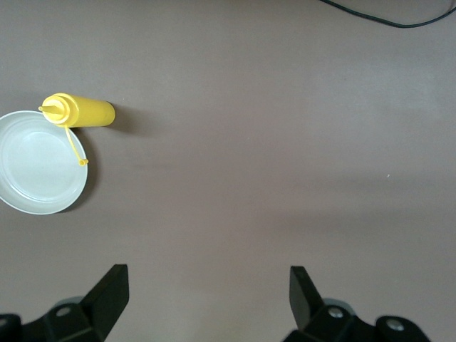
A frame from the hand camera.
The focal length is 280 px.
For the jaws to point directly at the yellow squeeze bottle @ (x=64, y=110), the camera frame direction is up.
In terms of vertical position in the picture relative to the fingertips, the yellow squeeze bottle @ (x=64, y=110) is further up.
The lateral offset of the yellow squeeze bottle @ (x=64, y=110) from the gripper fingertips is 21 cm left.
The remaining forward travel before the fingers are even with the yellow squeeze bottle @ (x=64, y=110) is 22 cm.
